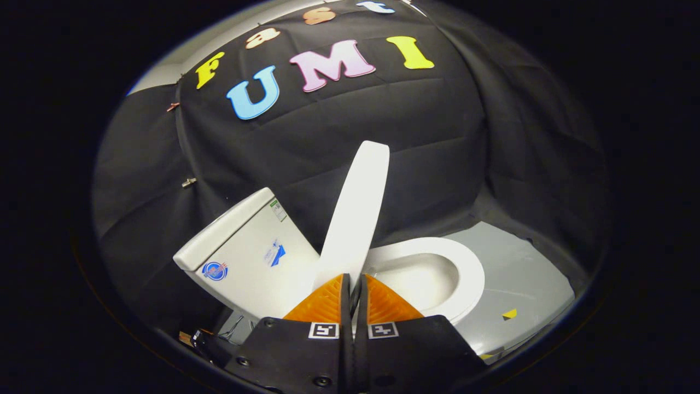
- What depth does the camera see the black cloth wall at (339, 148) at (mm)? A rough figure will do. Leave out the unit.
= 760
- I want to know how far the surface at (266, 198) is from the camera. Answer in mm. A rough figure will do. Leave out the unit.
= 432
- depth of the surface at (292, 200)
Answer in mm. A rough figure will do. Leave out the unit.
= 894
- Taking depth into account, what's the distance between the black cloth wall at (339, 148) and the surface at (279, 131) (mm)? A rough figure will do. Leave out the unit.
= 307
- So which is further, the surface at (279, 131) or the surface at (310, 271)?
= surface at (279, 131)
